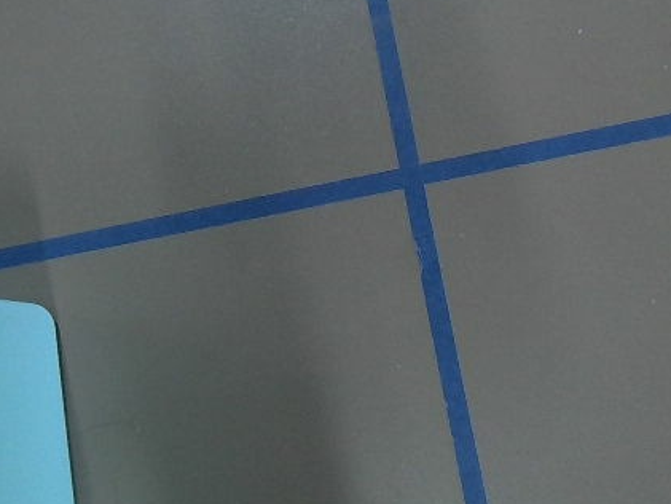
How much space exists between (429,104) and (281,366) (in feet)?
0.493

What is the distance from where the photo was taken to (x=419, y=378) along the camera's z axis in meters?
0.363

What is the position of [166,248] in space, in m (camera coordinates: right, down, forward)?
(-0.086, -0.002, 0.372)

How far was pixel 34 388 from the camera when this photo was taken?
0.336 meters

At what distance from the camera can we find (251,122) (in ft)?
1.222

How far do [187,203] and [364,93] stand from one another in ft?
0.347

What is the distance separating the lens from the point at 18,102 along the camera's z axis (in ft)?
1.243

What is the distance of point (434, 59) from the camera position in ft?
1.210

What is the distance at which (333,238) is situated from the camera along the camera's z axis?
0.368 metres

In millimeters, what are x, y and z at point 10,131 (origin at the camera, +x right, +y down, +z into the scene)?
(-169, -63, 379)

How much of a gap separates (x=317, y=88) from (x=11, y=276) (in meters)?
0.184

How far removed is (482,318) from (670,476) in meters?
0.115

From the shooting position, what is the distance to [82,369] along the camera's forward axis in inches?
14.64

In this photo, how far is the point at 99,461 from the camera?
1.212 ft

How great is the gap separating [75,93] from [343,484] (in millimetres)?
240

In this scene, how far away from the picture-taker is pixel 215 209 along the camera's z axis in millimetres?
372

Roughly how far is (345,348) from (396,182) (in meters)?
0.086

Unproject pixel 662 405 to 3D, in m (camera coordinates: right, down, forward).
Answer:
(0.157, 0.074, 0.357)
